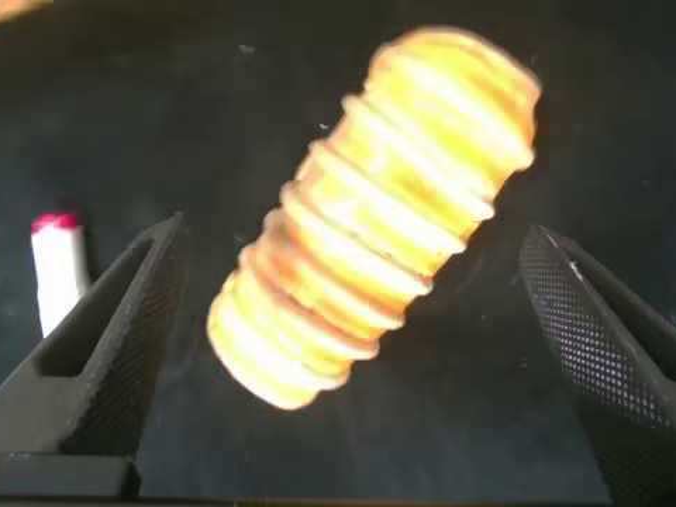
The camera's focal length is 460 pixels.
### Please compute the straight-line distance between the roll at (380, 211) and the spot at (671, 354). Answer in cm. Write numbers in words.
eight centimetres

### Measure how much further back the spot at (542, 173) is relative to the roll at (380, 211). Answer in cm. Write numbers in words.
four centimetres

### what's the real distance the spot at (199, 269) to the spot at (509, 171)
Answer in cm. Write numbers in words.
thirteen centimetres

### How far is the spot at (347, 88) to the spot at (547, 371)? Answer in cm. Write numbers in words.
fifteen centimetres

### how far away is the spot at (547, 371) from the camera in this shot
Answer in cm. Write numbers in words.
twenty centimetres

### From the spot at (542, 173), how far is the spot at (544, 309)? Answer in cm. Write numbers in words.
eight centimetres

